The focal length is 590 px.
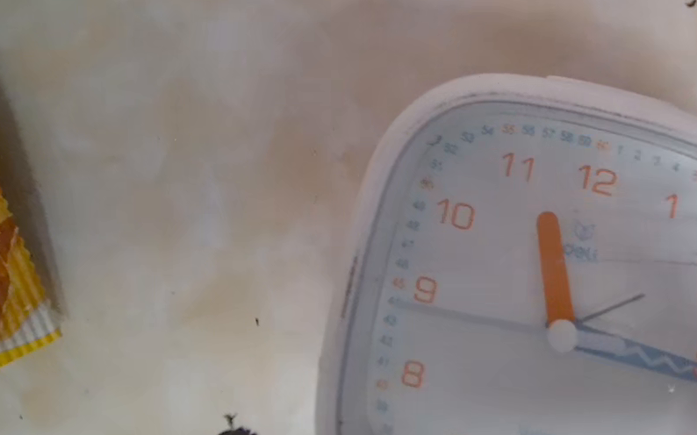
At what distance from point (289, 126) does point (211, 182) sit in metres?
0.03

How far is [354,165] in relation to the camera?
159 mm

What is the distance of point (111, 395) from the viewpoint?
0.20 m

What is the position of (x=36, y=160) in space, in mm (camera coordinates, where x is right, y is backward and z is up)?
(-80, -193, 17)

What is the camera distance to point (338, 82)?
15.6 cm

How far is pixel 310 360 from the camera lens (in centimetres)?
17.5

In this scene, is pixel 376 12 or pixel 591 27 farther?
pixel 376 12

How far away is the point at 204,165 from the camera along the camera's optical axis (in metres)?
0.17

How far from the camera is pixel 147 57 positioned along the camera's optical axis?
0.17 meters

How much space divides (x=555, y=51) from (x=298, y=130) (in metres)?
0.07

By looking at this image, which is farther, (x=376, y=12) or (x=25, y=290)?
(x=25, y=290)

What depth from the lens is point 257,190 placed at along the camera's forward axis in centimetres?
17.0

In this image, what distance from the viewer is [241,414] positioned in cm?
18.6

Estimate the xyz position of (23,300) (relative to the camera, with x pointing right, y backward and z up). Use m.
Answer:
(-0.080, -0.193, -0.018)

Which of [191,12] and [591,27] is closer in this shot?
[591,27]

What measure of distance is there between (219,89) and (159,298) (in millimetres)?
57

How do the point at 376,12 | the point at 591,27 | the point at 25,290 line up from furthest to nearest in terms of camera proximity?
the point at 25,290, the point at 376,12, the point at 591,27

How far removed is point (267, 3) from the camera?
0.520 ft

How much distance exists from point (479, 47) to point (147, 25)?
0.289 feet

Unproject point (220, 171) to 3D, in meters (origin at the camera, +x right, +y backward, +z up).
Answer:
(-0.031, -0.173, 0.013)

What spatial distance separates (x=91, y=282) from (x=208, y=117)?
0.06 meters

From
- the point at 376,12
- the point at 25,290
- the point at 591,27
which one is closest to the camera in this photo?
the point at 591,27

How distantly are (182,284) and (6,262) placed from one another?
43 mm
